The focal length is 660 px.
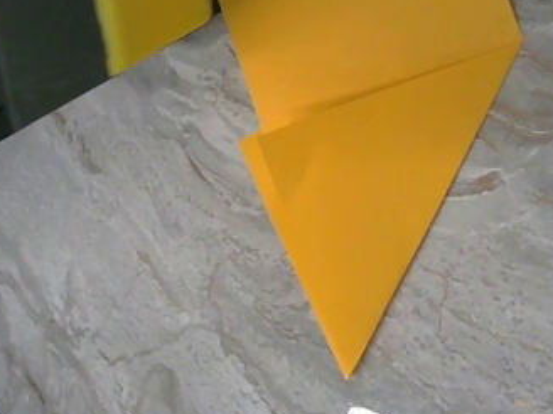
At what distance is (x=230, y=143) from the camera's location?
0.29 metres

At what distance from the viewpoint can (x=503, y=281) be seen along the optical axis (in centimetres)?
20.5

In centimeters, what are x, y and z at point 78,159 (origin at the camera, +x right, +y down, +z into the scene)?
(-11.7, -2.9, 38.6)

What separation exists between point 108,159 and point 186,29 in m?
0.17

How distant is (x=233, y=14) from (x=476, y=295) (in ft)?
0.43

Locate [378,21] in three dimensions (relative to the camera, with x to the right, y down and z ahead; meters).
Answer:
(0.035, -0.064, 0.222)

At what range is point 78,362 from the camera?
36.8 cm

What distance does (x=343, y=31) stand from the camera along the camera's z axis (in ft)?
0.74

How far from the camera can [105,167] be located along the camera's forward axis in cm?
36.5

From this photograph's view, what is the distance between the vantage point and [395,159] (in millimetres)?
219

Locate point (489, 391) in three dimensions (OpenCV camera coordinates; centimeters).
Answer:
(6.5, 5.6, 20.6)

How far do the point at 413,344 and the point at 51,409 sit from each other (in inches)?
9.64

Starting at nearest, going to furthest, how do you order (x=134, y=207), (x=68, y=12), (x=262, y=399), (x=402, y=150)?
(x=68, y=12)
(x=402, y=150)
(x=262, y=399)
(x=134, y=207)

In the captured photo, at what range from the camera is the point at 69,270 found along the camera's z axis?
38.2 cm

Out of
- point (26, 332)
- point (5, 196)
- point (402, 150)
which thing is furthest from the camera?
point (5, 196)

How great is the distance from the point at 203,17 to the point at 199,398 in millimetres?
171

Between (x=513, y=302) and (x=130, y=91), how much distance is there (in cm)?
23.2

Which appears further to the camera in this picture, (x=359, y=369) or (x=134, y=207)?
(x=134, y=207)

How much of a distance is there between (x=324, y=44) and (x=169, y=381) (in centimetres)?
17.4

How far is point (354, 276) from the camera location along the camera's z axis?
0.752 ft

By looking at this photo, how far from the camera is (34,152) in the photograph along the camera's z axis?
16.66 inches

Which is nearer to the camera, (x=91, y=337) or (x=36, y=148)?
(x=91, y=337)

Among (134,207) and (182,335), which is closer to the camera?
(182,335)
